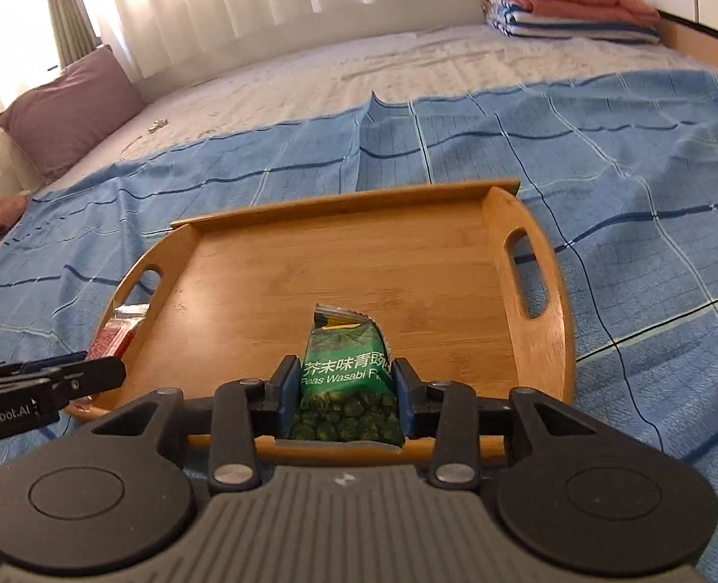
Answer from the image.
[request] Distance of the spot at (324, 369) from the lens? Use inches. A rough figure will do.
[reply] The range from the camera to the spot at (324, 369) is 5 inches.
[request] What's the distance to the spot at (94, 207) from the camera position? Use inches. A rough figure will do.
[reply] Looking through the camera, the spot at (94, 207) is about 23 inches away.
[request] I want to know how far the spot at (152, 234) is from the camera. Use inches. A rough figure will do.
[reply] From the viewpoint of this photo, the spot at (152, 234) is 17 inches away.
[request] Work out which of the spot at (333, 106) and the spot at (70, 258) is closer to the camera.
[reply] Comparing the spot at (333, 106) and the spot at (70, 258), the smaller distance from the camera belongs to the spot at (70, 258).
